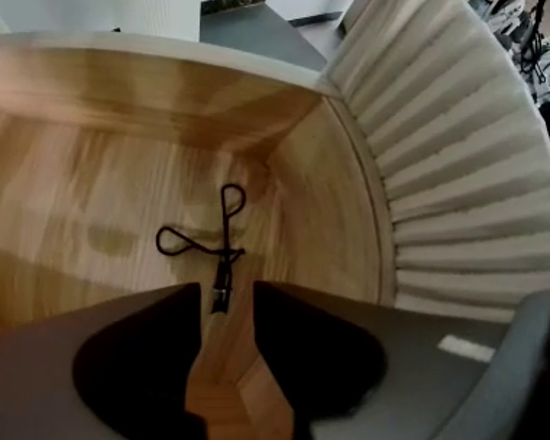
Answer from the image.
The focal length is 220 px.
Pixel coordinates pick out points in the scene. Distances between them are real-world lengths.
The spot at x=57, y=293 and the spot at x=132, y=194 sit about 11.2 cm from each other.
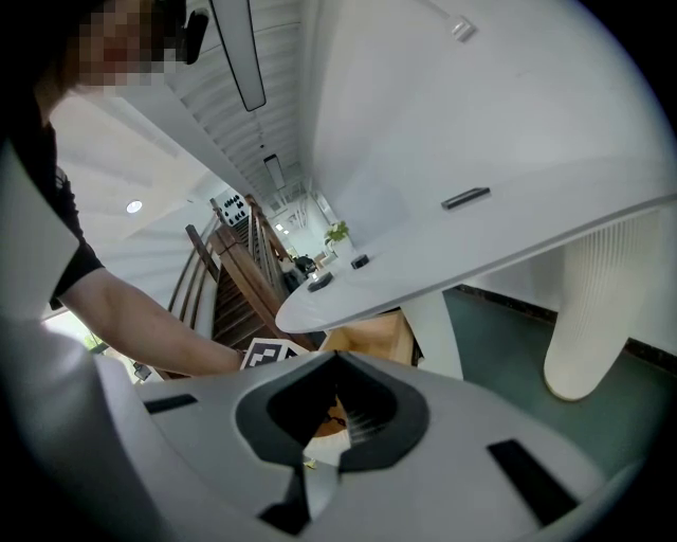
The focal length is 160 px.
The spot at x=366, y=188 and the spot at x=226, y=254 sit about 140.5 cm from each other.
